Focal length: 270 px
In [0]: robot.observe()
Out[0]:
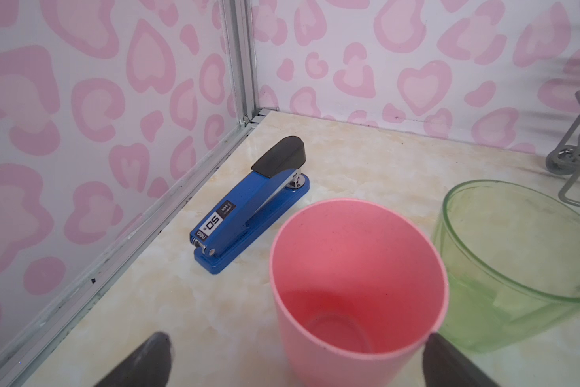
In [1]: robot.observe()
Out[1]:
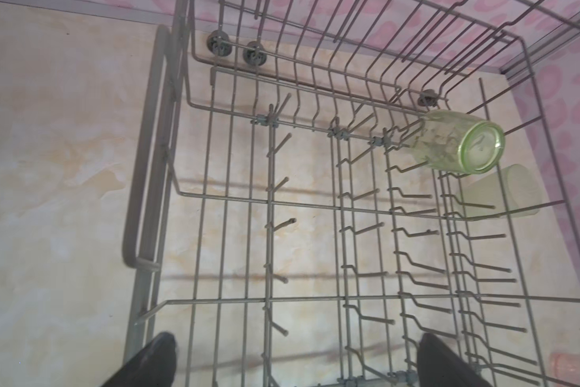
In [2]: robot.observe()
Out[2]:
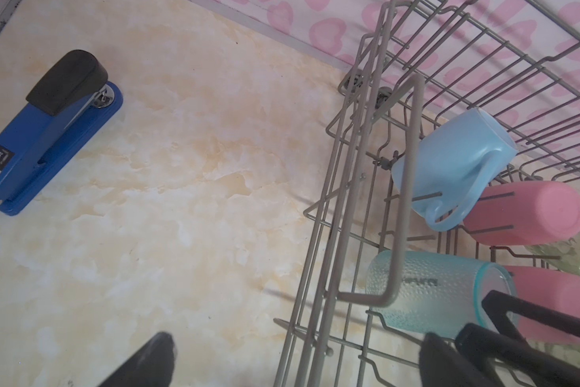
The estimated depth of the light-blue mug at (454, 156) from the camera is 10.6 in.
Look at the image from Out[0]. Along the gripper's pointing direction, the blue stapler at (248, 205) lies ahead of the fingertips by 6.0 in.
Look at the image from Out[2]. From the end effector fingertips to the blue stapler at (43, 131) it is 10.7 in.
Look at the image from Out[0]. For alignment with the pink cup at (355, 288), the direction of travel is right.
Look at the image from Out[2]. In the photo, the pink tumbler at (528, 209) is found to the right of the gripper.
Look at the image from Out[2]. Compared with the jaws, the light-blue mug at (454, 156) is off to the right.
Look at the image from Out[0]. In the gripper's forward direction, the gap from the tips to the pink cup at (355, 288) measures 3.1 in.
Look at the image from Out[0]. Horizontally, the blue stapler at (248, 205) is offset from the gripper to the left.
